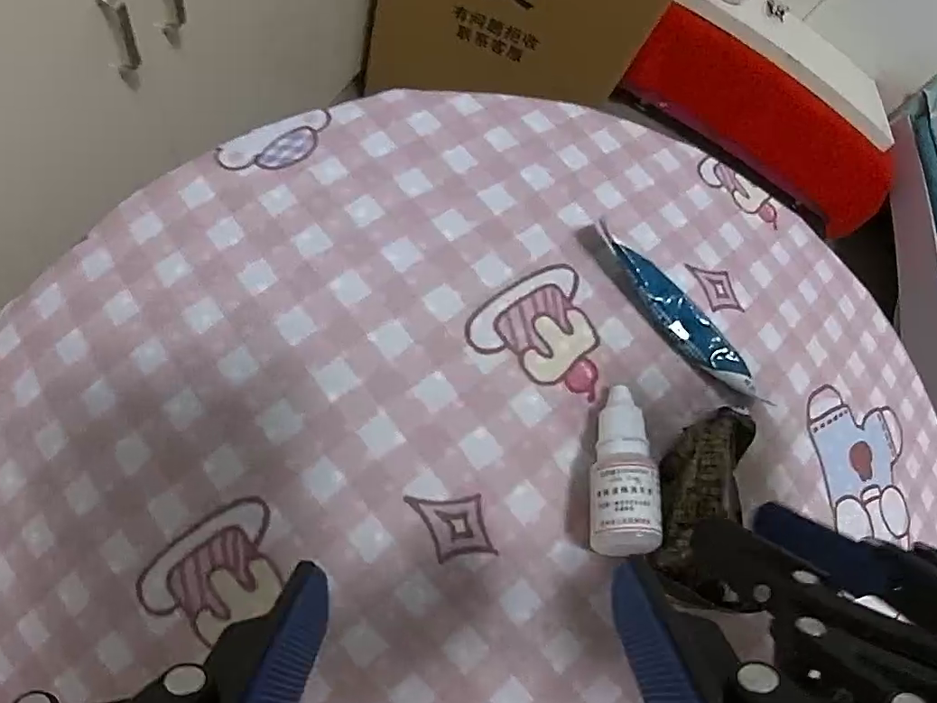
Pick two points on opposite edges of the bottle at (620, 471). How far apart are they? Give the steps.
Real size ~ 2.3 cm
Opposite edges: (589, 471), (658, 471)
Apparent size = 658 - 589 = 69 px
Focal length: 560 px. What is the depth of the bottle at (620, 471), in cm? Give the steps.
Distance = focal length * real size / apparent size = 560 * 2.3 / 69 = 18.7 cm
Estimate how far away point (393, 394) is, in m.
0.19
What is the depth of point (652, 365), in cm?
21.2
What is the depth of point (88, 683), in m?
0.14
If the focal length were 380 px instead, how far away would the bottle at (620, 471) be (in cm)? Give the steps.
Distance = focal length * real size / apparent size = 380 * 2.3 / 69 = 12.7 cm
